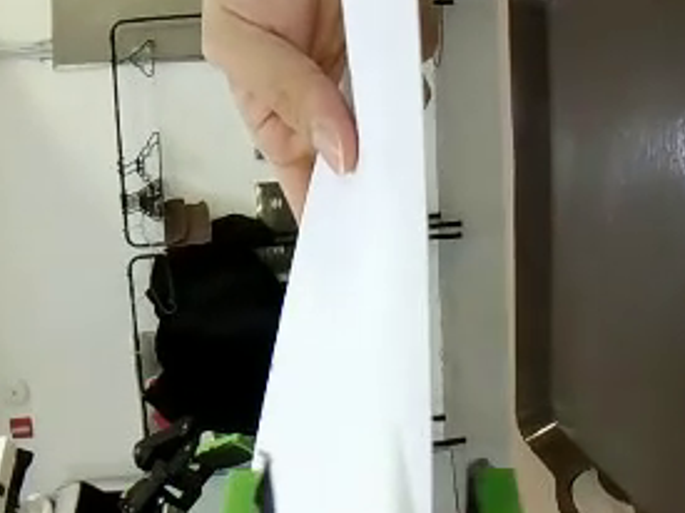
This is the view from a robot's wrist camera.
Query: Is the spot at pixel column 464, row 197 less than 2.8 m away from where the picture was taken?
A) Yes B) No
Result: B) No
Query: What's the depth of the spot at pixel column 170, row 178 in this frame?
A) 1.92 m B) 3.94 m
Result: B) 3.94 m
Query: Estimate the distance between the camera and the spot at pixel column 56, row 300.
A) 2.52 m B) 4.01 m
Result: B) 4.01 m
